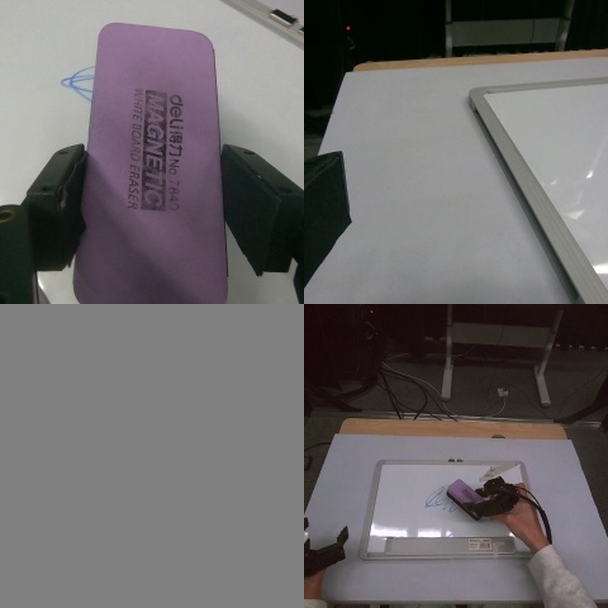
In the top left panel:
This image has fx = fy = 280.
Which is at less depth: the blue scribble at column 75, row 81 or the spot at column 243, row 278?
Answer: The spot at column 243, row 278.
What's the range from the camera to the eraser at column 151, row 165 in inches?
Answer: 3.6 inches.
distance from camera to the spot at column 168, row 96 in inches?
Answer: 4.0 inches.
